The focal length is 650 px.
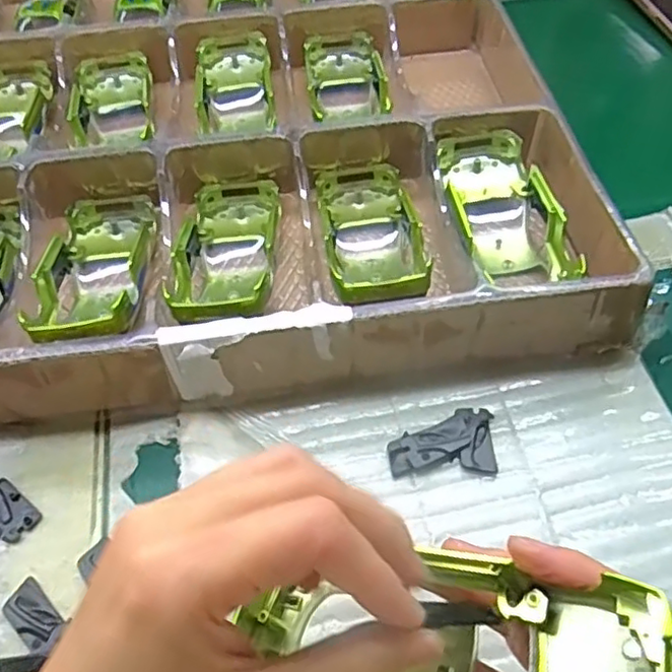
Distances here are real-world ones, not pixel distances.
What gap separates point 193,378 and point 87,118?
0.254 meters

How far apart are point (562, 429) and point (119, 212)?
0.967 ft

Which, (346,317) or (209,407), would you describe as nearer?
(346,317)

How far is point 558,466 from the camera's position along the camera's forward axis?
309 millimetres

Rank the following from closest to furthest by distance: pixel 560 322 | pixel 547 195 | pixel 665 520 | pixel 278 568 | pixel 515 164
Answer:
pixel 278 568
pixel 665 520
pixel 560 322
pixel 547 195
pixel 515 164

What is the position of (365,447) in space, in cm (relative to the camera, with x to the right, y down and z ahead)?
(1.5, 5.4, 31.9)

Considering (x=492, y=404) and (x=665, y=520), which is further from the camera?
(x=492, y=404)

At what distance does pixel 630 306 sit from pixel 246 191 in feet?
0.789

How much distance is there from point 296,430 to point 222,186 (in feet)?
0.582

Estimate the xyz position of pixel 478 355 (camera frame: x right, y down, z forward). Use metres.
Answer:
(0.073, 0.010, 0.335)

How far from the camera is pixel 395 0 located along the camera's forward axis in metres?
0.480

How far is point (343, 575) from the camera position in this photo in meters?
0.158

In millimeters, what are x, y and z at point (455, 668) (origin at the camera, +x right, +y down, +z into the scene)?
(37, 103, 203)

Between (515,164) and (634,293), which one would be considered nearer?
(634,293)

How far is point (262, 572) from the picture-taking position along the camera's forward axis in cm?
15.1

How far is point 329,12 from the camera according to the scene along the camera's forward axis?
1.614 ft

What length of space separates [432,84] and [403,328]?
10.88 inches

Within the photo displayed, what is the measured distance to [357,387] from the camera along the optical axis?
33.8cm

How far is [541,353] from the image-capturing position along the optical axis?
33.6 centimetres

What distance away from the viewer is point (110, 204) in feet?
1.358

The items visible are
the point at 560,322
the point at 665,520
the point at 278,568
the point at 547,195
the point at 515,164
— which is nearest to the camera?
the point at 278,568

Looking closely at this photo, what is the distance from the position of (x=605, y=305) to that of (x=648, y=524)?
0.338 feet

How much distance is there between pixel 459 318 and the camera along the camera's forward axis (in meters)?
0.313
